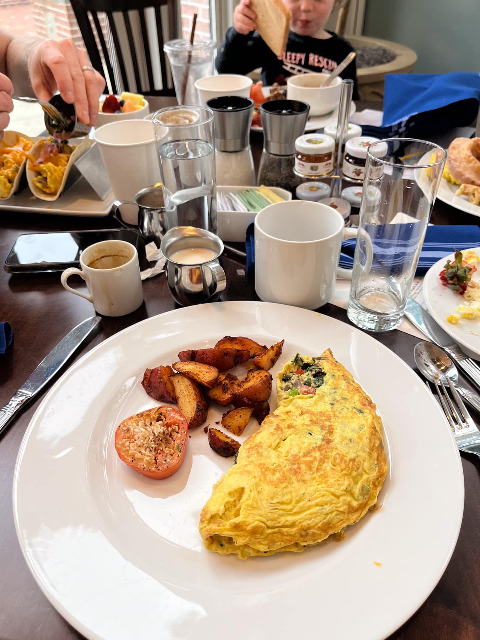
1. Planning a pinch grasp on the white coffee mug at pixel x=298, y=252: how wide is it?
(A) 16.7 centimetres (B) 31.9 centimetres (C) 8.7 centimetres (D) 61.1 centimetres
(C)
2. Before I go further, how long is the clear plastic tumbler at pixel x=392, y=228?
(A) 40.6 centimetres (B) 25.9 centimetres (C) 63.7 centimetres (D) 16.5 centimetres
(D)
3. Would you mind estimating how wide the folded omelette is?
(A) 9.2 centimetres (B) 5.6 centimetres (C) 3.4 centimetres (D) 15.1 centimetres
(A)
